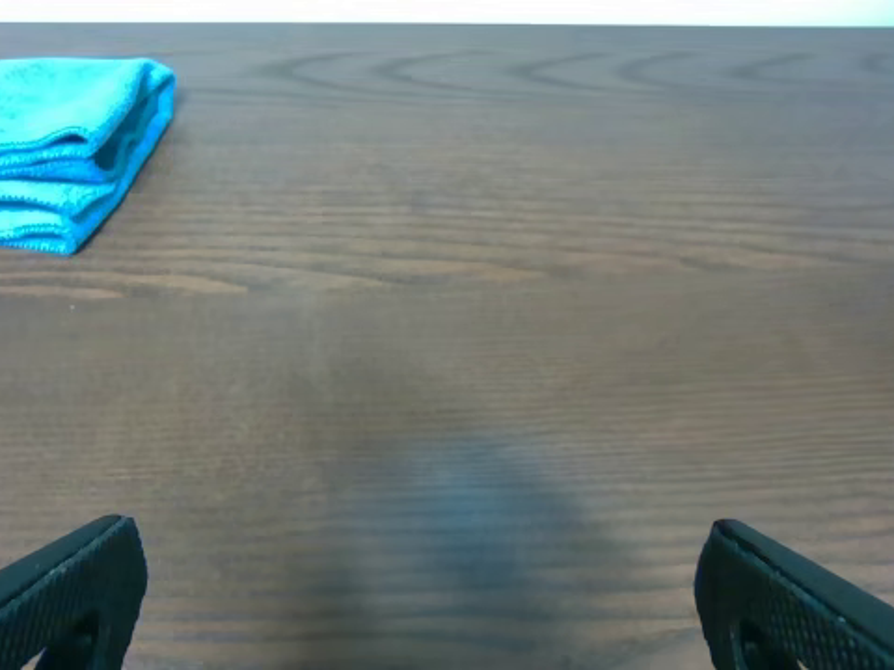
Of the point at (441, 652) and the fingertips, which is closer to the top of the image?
the fingertips
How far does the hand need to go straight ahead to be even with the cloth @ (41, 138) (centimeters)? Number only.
25.1
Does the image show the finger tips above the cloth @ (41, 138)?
no
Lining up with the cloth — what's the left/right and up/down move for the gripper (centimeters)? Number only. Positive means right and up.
-19.4, 2.8
